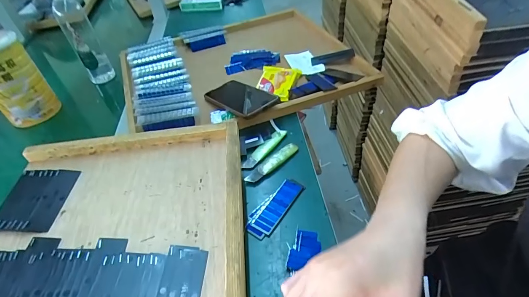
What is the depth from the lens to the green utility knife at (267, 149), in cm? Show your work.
Edge pixels: (242, 169), (286, 130)
True span across the view ≈ 9.4 cm
Span in the image = √((286 - 242)² + (169 - 130)²) = 59 px
Focal length ≈ 320 px
Depth = focal length · true span / span in the image = 320 · 9.4 / 59 = 51.0 cm
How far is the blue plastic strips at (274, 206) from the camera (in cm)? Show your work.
Edge pixels: (294, 180), (252, 235)
True span across the view ≈ 9.5 cm
Span in the image = √((294 - 252)² + (235 - 180)²) = 69 px
Depth = focal length · true span / span in the image = 320 · 9.5 / 69 = 44.1 cm
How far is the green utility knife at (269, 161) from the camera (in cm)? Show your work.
Edge pixels: (246, 181), (296, 144)
True span across the view ≈ 9.6 cm
Span in the image = √((296 - 246)² + (181 - 144)²) = 62 px
Depth = focal length · true span / span in the image = 320 · 9.6 / 62 = 49.5 cm
